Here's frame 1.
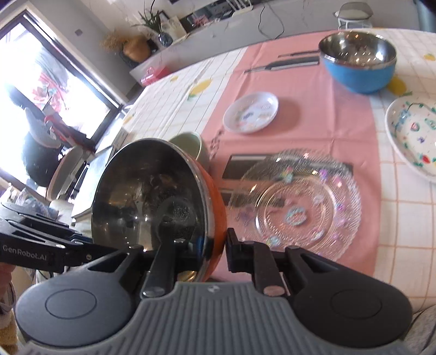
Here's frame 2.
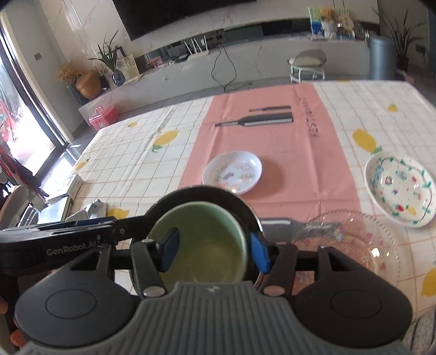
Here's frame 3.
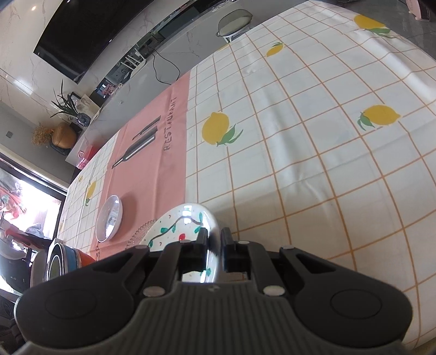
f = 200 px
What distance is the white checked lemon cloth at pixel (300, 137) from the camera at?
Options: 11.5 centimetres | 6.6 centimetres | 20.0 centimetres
20.0 centimetres
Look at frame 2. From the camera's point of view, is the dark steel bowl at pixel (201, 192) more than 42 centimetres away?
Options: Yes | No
No
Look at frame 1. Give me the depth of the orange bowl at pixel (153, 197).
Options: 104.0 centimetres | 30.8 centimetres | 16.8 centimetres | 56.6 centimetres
16.8 centimetres
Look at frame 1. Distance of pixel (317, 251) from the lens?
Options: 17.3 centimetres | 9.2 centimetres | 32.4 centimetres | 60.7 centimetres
17.3 centimetres
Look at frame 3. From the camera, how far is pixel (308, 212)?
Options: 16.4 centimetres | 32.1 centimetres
16.4 centimetres
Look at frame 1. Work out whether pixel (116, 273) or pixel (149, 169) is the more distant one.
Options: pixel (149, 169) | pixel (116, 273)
pixel (149, 169)
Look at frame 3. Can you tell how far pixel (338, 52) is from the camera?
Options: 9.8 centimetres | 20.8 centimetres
20.8 centimetres
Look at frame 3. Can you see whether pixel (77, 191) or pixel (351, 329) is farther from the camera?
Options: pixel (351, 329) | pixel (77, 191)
pixel (77, 191)
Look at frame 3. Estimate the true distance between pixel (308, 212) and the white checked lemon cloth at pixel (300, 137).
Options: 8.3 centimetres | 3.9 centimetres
8.3 centimetres
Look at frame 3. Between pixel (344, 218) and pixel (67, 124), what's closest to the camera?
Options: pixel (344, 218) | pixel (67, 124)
pixel (344, 218)
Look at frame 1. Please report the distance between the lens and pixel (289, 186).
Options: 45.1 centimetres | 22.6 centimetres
22.6 centimetres
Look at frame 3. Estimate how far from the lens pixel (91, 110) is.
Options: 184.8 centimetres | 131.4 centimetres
184.8 centimetres
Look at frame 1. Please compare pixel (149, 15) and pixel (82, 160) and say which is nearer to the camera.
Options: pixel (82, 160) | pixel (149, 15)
pixel (82, 160)
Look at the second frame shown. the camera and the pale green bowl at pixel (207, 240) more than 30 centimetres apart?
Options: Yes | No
No
